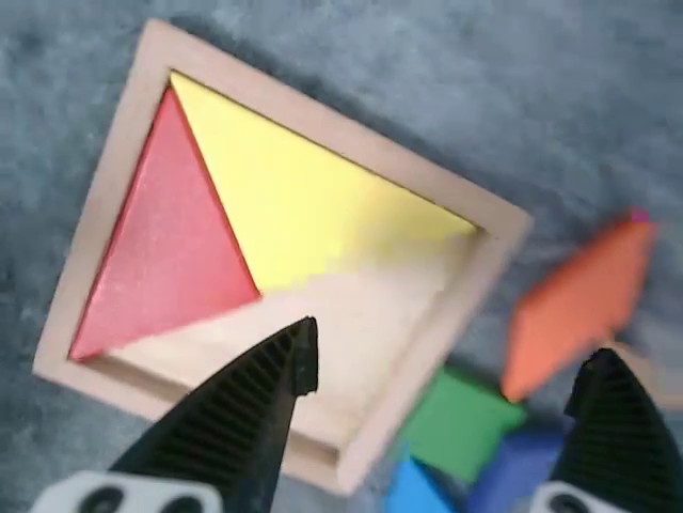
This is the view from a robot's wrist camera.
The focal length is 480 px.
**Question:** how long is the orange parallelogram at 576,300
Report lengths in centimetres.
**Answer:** 6.1 centimeters

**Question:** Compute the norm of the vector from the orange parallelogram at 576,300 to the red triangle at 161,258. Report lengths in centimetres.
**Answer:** 13.2 centimeters

